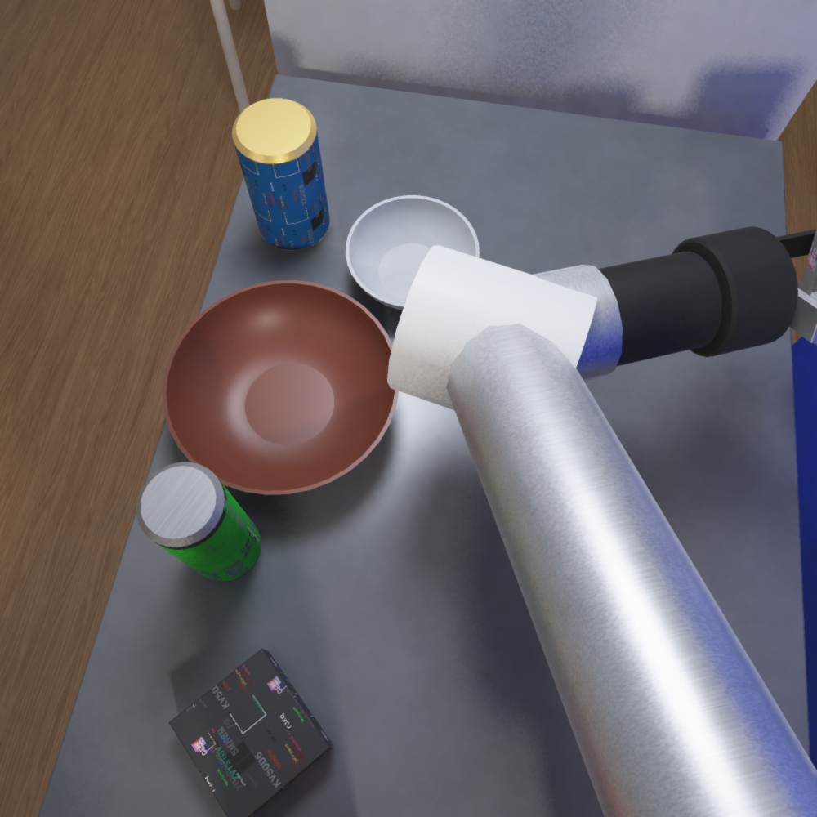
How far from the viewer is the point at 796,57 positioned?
0.673 meters

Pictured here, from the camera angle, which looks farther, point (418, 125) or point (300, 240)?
point (418, 125)

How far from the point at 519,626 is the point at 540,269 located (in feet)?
1.036

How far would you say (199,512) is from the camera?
43.2 cm

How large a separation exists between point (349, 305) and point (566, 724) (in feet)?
1.171

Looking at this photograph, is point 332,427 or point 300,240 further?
point 300,240

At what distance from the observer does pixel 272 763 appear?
47.6cm

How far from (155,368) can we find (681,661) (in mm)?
1455

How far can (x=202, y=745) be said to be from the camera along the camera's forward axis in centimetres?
48.0

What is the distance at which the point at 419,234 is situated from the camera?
66.1cm

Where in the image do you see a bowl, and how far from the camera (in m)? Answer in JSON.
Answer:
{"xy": [279, 387], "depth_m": 0.606}

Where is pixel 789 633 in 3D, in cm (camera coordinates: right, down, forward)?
(28.3, 16.7, 53.7)

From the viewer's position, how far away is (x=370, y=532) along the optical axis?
0.564m

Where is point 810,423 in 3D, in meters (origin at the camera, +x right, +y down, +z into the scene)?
(0.548, 0.021, 0.985)

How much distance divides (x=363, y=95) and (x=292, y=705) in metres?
0.577

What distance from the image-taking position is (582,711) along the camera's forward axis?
26.3 centimetres

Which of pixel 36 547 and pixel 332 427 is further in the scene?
pixel 36 547

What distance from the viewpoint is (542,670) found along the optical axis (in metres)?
0.526
